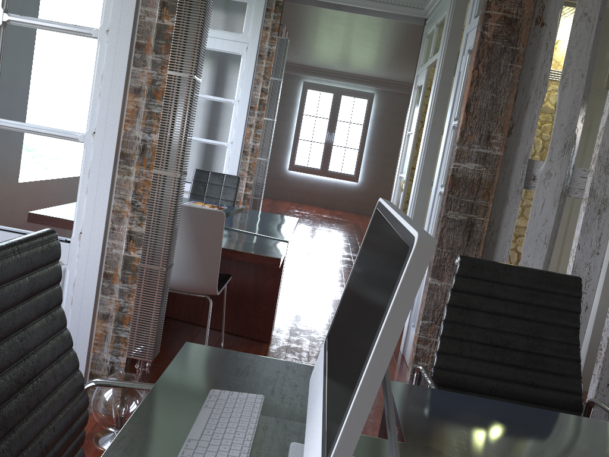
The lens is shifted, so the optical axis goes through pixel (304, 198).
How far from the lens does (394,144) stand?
11.7m

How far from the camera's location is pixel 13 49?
2.18 meters

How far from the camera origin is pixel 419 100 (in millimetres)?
5016

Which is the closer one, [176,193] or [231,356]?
[231,356]

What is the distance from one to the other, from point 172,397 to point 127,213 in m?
1.23

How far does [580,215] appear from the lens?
2.06 m

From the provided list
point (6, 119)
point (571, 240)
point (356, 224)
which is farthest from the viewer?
point (356, 224)

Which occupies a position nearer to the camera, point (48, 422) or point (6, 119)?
point (48, 422)

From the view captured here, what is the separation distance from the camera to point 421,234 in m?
0.62

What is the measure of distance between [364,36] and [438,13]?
315 centimetres

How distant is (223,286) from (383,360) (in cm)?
234

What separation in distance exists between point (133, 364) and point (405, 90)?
979 cm

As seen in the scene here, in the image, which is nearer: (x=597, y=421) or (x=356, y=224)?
(x=597, y=421)

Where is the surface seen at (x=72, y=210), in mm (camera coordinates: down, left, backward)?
(50, 985, -2233)

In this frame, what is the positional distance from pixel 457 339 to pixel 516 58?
1056mm

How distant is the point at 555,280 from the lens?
68.8 inches

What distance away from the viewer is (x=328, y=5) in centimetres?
568

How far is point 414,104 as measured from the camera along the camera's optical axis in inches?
208

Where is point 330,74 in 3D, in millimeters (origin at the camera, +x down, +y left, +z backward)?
(-2728, -565, -11503)

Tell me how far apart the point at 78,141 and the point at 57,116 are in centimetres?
13

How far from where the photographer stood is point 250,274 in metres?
3.40

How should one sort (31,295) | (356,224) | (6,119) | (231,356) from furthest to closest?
(356,224) → (6,119) → (231,356) → (31,295)

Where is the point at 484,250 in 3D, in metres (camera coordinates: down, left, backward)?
(0.20, -0.71, -2.08)
